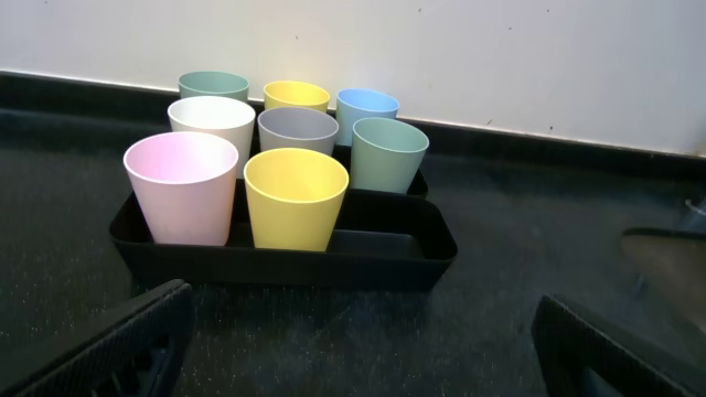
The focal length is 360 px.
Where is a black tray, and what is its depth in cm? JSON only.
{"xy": [400, 247], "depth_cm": 33.8}
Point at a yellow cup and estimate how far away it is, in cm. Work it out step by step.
Location: (295, 176)
Opposite edges: (291, 248), (297, 149)
Size in the image = √((297 − 291)² + (248 − 149)²) = 99 px
Actual size ≈ 7.8 cm
Depth = focal length × actual size / size in the image = 360 × 7.8 / 99 = 28.4 cm
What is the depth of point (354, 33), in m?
0.425
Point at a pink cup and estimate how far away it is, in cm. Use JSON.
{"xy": [180, 163], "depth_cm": 28.0}
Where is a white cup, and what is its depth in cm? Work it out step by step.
Location: (218, 116)
Opposite edges: (184, 98), (250, 146)
Size in the image = √((250 − 184)² + (146 − 98)²) = 82 px
Actual size ≈ 7.8 cm
Depth = focal length × actual size / size in the image = 360 × 7.8 / 82 = 34.2 cm
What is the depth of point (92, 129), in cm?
43.5
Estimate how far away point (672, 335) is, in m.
0.303
